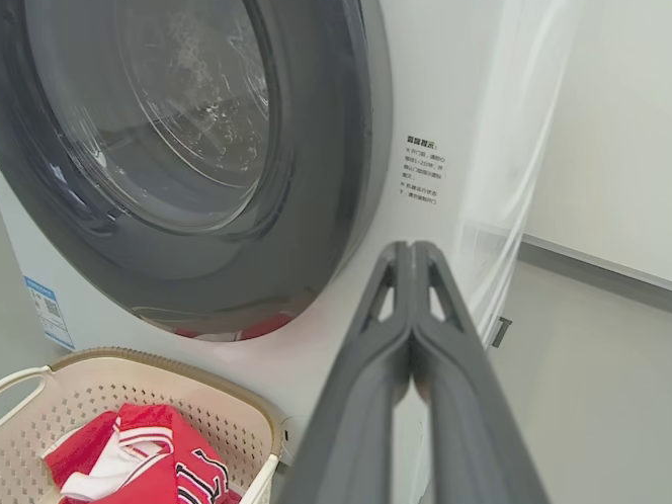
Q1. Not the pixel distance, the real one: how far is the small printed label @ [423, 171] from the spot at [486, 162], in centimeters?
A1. 4.4

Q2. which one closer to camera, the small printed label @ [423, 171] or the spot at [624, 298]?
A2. small printed label @ [423, 171]

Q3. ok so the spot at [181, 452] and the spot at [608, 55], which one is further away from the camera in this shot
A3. spot at [608, 55]

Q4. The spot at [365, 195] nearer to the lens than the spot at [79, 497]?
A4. yes

